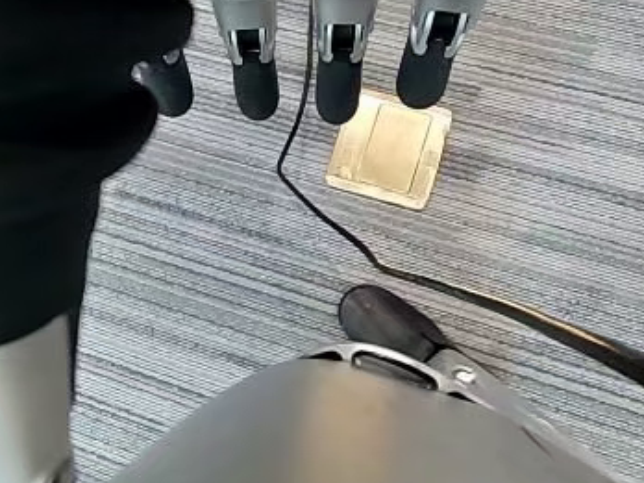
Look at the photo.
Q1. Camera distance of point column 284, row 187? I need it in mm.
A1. 572 millimetres or so.

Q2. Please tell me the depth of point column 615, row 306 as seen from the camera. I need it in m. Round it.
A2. Somewhere near 0.55 metres.

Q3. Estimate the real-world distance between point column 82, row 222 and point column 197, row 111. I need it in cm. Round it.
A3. My estimate is 55 centimetres.

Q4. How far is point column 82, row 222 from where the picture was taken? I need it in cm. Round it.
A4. Looks like 5 centimetres.

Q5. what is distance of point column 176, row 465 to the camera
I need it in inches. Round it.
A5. I'd estimate 4 inches.

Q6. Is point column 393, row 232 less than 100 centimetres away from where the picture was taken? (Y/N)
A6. Y.

